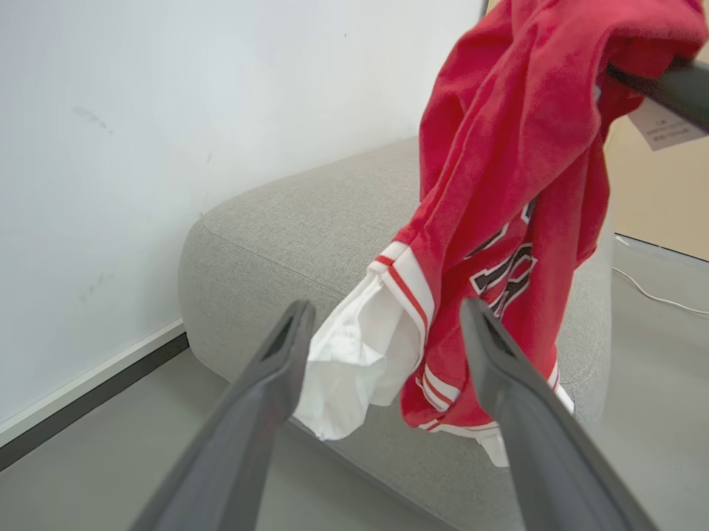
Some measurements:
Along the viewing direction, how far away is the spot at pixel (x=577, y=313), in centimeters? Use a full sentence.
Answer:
The spot at pixel (x=577, y=313) appears at a camera distance of 35.6 centimeters.
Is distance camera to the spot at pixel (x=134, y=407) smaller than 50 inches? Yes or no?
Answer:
Yes.
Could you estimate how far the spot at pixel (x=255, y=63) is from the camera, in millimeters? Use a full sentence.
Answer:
The spot at pixel (x=255, y=63) sits 635 millimeters from the camera.
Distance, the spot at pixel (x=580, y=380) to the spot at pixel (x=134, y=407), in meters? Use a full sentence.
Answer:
A straight line from the spot at pixel (x=580, y=380) to the spot at pixel (x=134, y=407) would be 0.661 meters long.
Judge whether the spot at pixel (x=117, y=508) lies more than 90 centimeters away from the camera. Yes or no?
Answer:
No.
